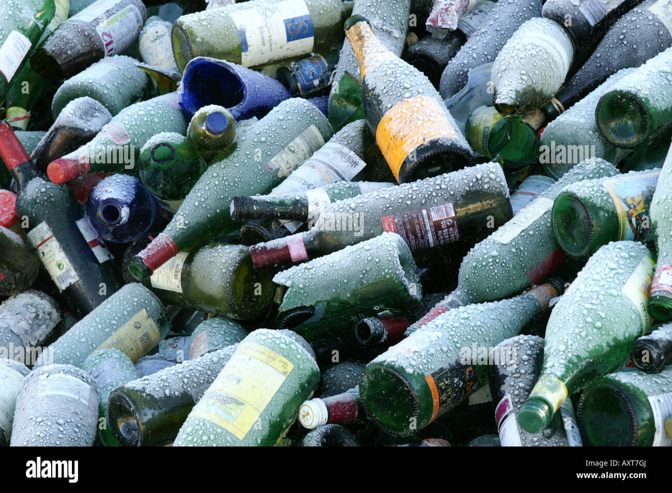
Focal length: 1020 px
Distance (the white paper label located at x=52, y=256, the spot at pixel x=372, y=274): 0.436 m
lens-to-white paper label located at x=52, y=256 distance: 1.248 m
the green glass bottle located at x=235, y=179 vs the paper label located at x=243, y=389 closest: the paper label
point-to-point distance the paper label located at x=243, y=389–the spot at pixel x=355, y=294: 0.173 m
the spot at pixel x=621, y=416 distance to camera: 0.895 m
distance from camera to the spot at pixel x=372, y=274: 1.045 m
